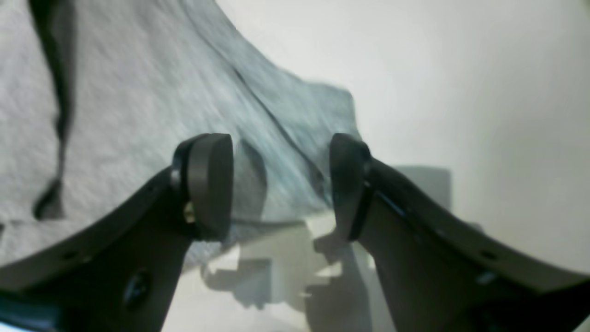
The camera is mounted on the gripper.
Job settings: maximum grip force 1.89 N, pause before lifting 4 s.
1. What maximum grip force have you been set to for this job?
The maximum grip force is set to 1.89 N.
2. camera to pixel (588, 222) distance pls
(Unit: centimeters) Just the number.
11.9
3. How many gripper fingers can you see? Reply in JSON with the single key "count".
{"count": 2}
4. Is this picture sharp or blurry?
Somewhat blurry and soft.
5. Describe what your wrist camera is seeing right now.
A piece of grey-blue fabric lies on a pale, flat surface, with folds on the left and an edge running along its right side. Two dark gripper fingers reach in from the bottom corners, with their tips near the lower part of the cloth. Shadows fall on the surface around the fingers.
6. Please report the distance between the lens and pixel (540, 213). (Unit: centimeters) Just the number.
12.2
